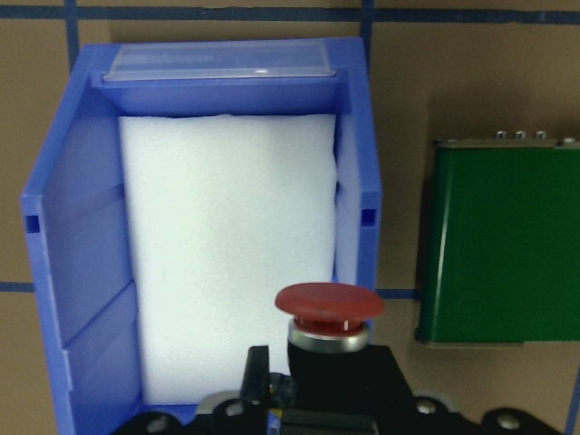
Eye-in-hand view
camera-to-spot at pixel (x=434, y=417) distance	10.8 cm
distance camera to the spot at pixel (x=511, y=361)	41.5 cm
foreground pick, the spot at pixel (x=281, y=174) vs the spot at pixel (x=413, y=396)	the spot at pixel (x=413, y=396)
camera range to the spot at pixel (x=319, y=185)	33.9 cm
